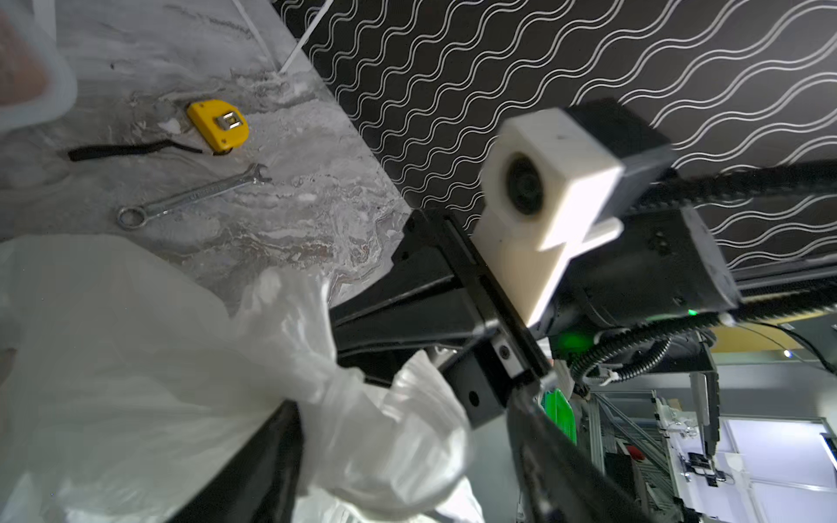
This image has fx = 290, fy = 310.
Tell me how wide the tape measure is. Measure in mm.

54 mm

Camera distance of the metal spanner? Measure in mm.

299 mm

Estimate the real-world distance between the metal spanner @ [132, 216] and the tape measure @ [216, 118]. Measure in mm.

145 mm

